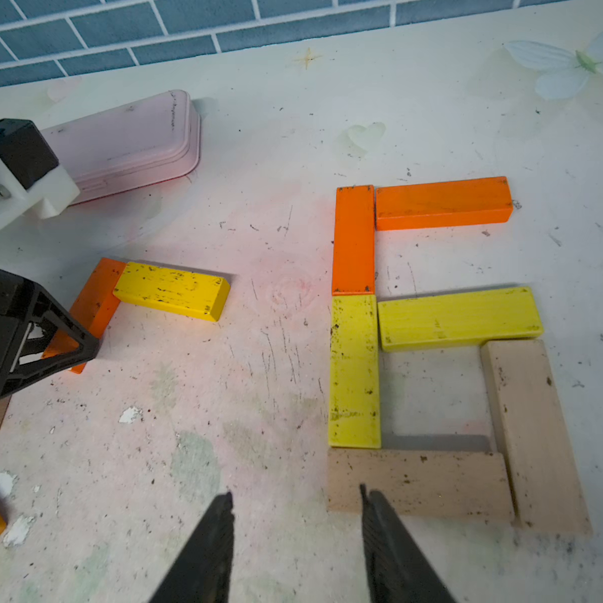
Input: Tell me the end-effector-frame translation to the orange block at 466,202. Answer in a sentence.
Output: Measured from the fingertips in the gripper's frame, the orange block at 466,202 lies 0.123 m to the right, 0.046 m up and 0.184 m forward.
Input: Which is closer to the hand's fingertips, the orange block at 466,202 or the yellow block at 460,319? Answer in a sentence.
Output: Measured against the orange block at 466,202 and the yellow block at 460,319, the gripper tips sit closer to the yellow block.
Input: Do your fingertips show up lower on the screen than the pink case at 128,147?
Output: Yes.
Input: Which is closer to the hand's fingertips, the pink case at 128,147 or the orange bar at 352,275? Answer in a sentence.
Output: Measured against the pink case and the orange bar at 352,275, the gripper tips sit closer to the orange bar.
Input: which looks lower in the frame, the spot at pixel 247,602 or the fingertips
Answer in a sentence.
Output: The spot at pixel 247,602 is lower in the frame.
